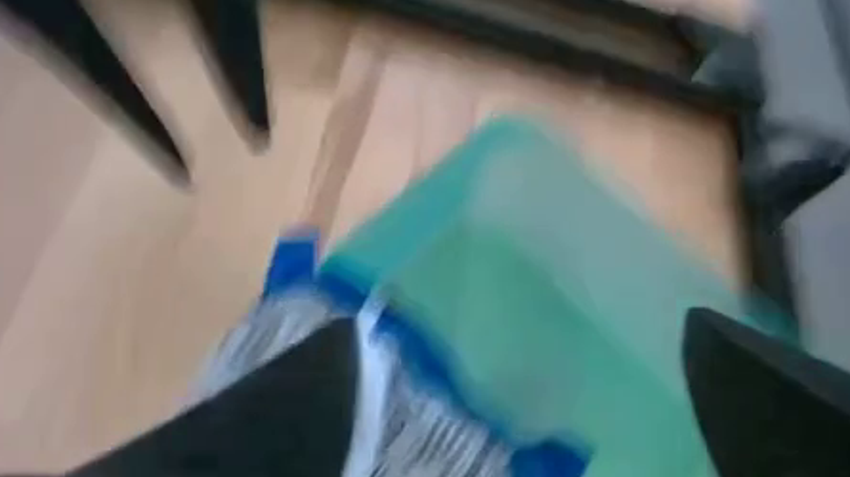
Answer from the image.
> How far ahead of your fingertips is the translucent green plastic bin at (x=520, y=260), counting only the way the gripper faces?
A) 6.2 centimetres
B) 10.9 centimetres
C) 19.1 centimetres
C
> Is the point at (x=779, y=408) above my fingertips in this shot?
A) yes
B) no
B
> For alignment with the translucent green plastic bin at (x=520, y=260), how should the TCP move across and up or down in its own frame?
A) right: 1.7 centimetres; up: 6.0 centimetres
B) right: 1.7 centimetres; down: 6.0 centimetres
B
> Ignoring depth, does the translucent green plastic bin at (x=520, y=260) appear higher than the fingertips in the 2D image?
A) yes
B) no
A
